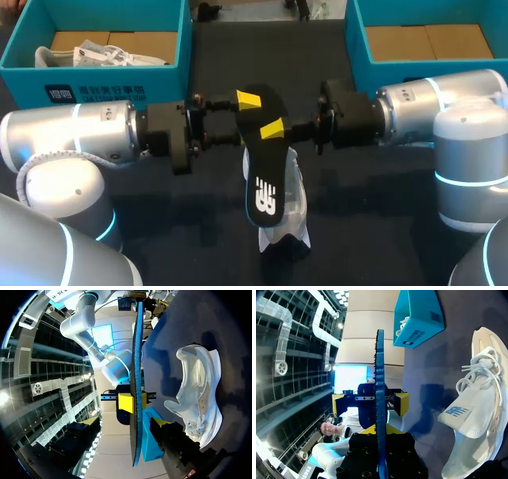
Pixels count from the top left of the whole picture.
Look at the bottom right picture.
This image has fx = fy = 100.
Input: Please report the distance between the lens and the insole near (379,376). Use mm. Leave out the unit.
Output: 75
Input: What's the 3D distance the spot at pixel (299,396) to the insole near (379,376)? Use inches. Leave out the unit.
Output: 220.0
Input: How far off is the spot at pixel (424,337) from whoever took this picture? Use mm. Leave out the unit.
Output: 389
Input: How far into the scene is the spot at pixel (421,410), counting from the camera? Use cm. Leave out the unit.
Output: 46.1
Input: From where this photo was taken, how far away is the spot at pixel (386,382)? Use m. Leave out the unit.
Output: 2.000
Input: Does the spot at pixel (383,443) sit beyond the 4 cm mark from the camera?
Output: yep
